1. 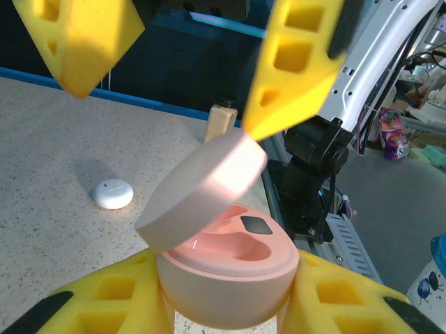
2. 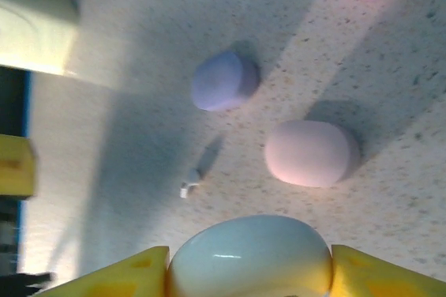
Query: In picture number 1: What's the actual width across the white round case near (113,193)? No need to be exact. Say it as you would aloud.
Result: Five centimetres
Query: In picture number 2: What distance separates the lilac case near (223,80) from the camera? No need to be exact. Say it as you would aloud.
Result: Twenty-four centimetres
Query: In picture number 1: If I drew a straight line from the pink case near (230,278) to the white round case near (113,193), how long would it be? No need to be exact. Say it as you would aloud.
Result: Thirty-two centimetres
